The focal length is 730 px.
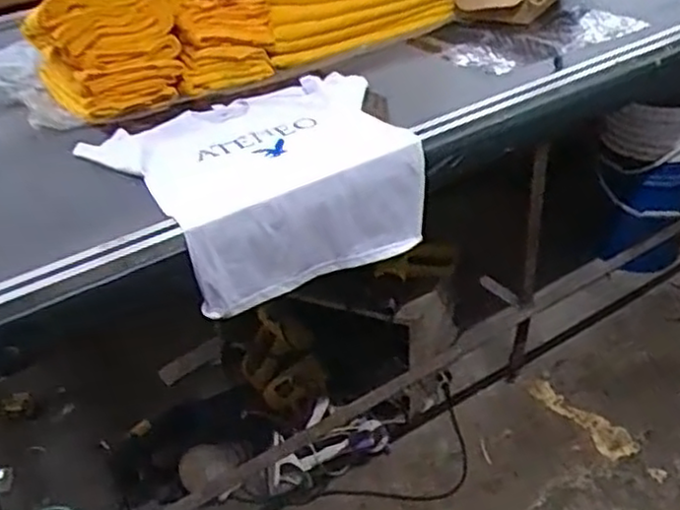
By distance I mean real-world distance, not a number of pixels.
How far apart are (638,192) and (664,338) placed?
41.9 centimetres

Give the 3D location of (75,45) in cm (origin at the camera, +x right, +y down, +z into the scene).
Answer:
(-55.8, -44.1, 152.9)

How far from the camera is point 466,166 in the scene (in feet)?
4.671

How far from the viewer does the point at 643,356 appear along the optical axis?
6.474 feet

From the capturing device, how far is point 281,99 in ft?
5.109

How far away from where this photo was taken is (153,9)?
1558mm

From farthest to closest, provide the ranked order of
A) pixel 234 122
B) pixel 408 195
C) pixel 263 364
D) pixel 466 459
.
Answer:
1. pixel 263 364
2. pixel 466 459
3. pixel 234 122
4. pixel 408 195

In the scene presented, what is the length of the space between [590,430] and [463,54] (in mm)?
963

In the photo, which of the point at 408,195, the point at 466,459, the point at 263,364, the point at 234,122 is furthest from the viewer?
the point at 263,364

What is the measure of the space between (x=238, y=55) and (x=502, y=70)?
1.995ft

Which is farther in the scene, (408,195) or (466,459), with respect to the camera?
(466,459)

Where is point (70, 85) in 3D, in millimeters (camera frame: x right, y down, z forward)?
(-593, -374, 1598)

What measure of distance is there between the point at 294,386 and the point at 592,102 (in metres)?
0.952

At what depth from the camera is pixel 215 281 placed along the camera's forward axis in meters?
1.164

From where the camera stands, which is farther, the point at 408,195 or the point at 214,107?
the point at 214,107

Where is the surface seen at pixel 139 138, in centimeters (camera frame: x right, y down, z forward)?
(-39.9, -23.3, 144.5)

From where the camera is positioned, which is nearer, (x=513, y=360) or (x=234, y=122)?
(x=234, y=122)

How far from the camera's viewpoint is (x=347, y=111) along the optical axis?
1.450 metres

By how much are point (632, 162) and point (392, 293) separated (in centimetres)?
86.3

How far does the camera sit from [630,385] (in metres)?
1.933

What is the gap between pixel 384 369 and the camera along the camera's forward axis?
1.721 m

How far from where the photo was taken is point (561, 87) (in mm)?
1495

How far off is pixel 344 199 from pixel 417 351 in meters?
0.578
